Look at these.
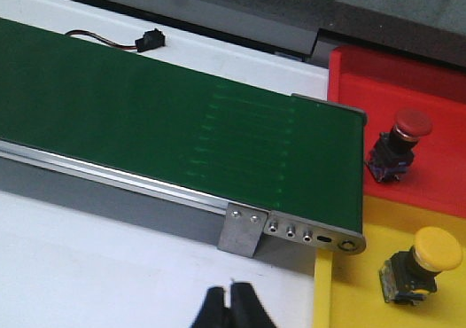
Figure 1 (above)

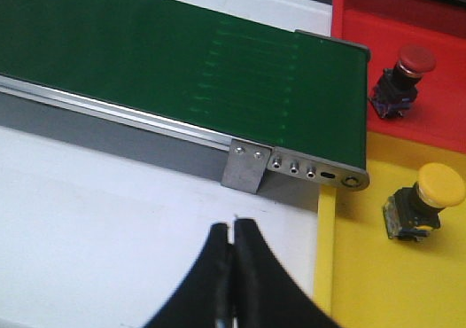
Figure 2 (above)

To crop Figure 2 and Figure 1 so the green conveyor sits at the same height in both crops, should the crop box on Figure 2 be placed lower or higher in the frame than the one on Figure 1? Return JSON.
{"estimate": "higher"}

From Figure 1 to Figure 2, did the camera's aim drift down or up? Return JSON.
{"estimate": "down"}

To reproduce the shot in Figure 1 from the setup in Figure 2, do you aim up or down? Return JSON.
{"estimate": "up"}

